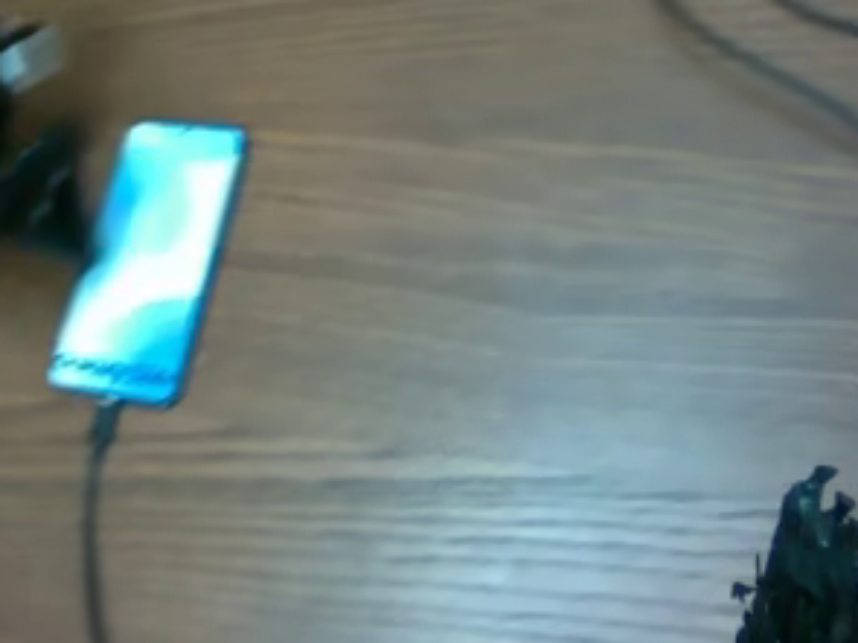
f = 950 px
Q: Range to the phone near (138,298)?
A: 502 mm.
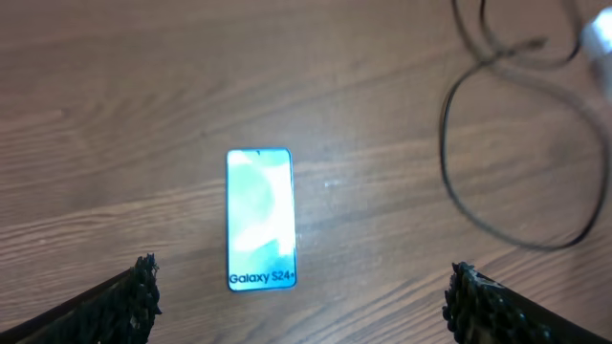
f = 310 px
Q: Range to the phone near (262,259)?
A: 344 mm.
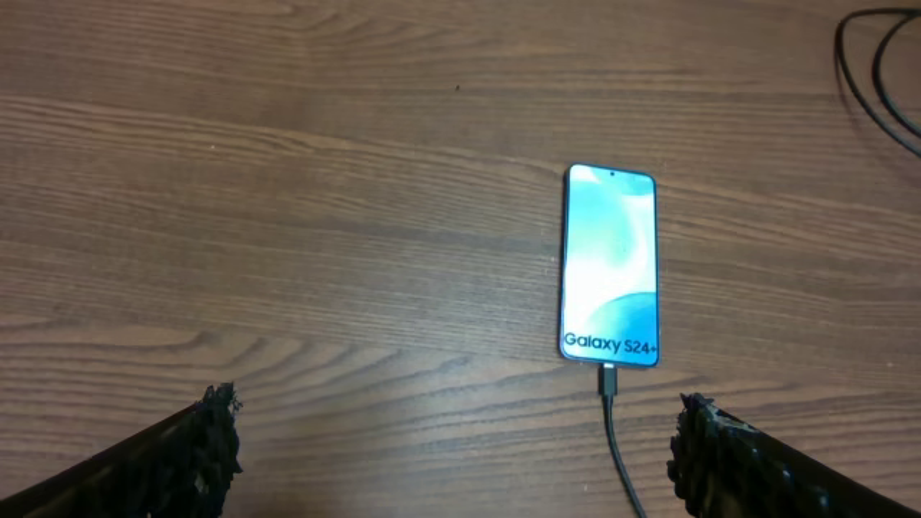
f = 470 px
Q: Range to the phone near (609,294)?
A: 351 mm.
